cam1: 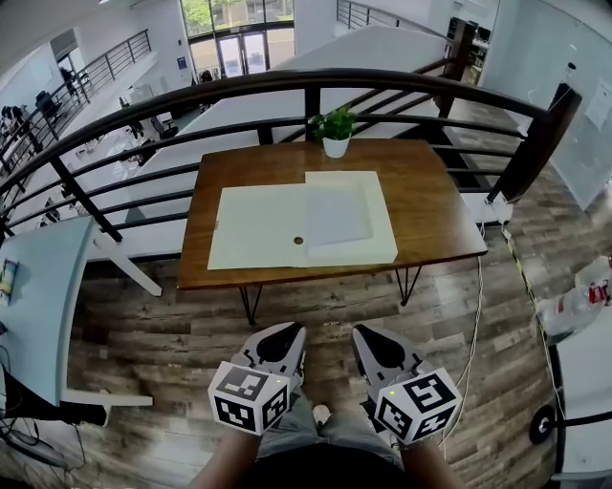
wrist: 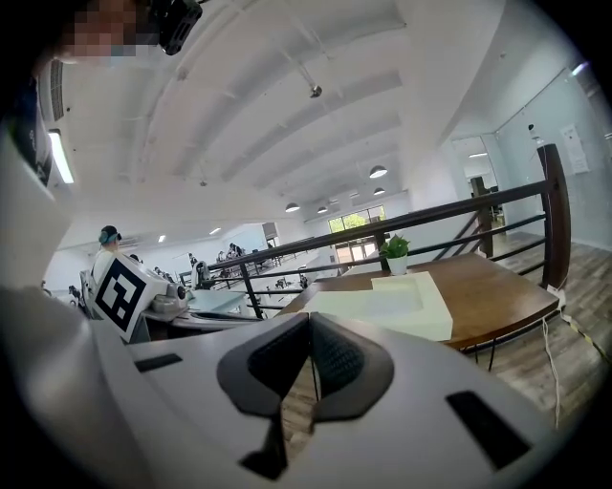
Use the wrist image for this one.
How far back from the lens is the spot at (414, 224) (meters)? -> About 0.73 metres
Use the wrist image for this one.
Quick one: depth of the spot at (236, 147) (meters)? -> About 2.98 metres
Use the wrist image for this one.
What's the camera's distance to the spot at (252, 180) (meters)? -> About 4.46 metres
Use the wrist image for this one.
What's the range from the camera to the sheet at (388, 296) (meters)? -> About 0.50 metres
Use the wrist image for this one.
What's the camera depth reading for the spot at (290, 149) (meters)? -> About 3.59 metres
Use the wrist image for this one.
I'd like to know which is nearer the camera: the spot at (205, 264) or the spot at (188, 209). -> The spot at (205, 264)
